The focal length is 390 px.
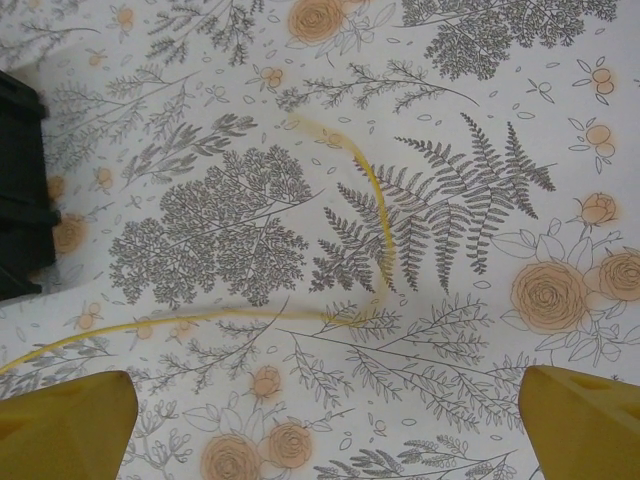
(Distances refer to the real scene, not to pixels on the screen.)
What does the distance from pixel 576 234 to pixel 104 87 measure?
0.346m

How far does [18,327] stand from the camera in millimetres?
285

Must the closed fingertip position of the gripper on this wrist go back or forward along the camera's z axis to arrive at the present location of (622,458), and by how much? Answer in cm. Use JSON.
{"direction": "back", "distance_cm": 2.9}

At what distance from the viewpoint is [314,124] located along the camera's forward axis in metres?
0.262

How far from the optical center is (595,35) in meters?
0.235

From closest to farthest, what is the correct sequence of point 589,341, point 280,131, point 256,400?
point 589,341, point 256,400, point 280,131

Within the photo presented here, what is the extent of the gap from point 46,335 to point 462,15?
364 millimetres

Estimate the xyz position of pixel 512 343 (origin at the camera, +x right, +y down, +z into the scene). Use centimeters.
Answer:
(10.7, 5.9, 21.9)

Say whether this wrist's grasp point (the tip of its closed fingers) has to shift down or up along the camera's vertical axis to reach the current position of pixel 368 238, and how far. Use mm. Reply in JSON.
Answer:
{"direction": "up", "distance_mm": 36}

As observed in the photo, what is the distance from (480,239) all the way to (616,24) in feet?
0.506

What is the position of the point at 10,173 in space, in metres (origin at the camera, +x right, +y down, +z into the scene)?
(-0.215, -0.046, 0.266)

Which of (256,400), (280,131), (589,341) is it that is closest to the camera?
(589,341)

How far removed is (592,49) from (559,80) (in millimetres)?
27

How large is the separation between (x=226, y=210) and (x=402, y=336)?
141 mm

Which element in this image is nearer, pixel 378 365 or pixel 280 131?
pixel 378 365

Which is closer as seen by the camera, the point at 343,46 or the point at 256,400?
the point at 256,400

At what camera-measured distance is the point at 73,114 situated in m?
0.304

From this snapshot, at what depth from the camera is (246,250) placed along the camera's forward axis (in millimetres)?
259

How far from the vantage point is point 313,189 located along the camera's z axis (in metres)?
0.256

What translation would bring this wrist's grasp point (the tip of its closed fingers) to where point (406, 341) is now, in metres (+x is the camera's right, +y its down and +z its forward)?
(0.048, 0.025, 0.138)

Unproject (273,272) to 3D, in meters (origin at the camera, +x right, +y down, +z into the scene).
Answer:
(-0.032, 0.021, 0.253)

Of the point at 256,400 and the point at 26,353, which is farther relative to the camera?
the point at 26,353

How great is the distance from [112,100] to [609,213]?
0.347 m

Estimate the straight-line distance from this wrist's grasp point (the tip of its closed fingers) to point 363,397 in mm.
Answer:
151

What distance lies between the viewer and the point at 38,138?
302 mm

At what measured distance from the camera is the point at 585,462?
0.239 ft

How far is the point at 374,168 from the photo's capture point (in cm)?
25.0
